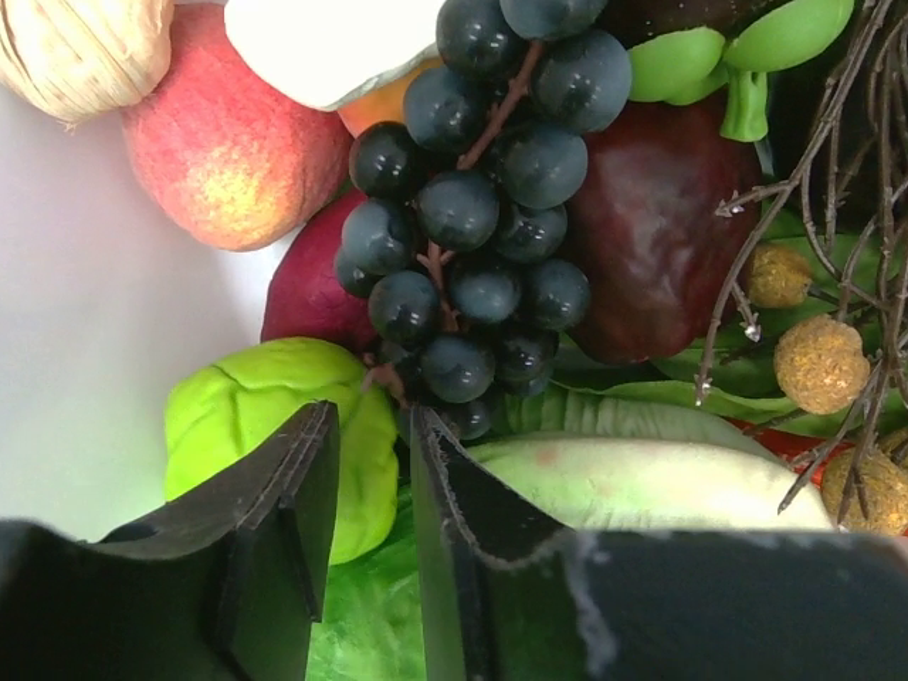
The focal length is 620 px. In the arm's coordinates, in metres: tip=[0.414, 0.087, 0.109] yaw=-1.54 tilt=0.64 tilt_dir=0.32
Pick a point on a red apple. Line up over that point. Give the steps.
Red apple: at (314, 311)
Going straight down, the gripper lands at: (378, 405)
Gap right in the picture ≈ -0.029 m
Gap up in the picture ≈ 0.016 m
Picture right, in the arm's axes = (cos(yaw), sin(yaw)) = (cos(-1.54), sin(-1.54)) = (0.031, -1.000)
Picture up, in the arm's axes = (-sin(yaw), cos(yaw)) = (1.000, 0.031)
Move = gap right × picture right + gap up × picture up = -0.029 × (0.031, -1.000) + 0.016 × (1.000, 0.031) = (0.015, 0.029) m
Target = tip + move = (0.414, 0.087) + (0.015, 0.029) = (0.429, 0.116) m
Distance to move = √(0.015² + 0.029²) = 0.033 m
Lined up already (within 0.02 m)? 0.033 ≥ 0.02, so no
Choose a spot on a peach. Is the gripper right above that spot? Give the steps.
Peach: at (239, 155)
Going straight down, the gripper lands at: (378, 405)
Gap right in the picture ≈ -0.044 m
Gap up in the picture ≈ 0.061 m
Picture right, in the arm's axes = (cos(yaw), sin(yaw)) = (cos(-1.54), sin(-1.54)) = (0.031, -1.000)
Picture up, in the arm's axes = (-sin(yaw), cos(yaw)) = (1.000, 0.031)
Move = gap right × picture right + gap up × picture up = -0.044 × (0.031, -1.000) + 0.061 × (1.000, 0.031) = (0.060, 0.046) m
Target = tip + move = (0.414, 0.087) + (0.060, 0.046) = (0.474, 0.133) m
Distance to move = √(0.060² + 0.046²) = 0.076 m
Lined up (within 0.02 m)? 0.076 ≥ 0.02, so no
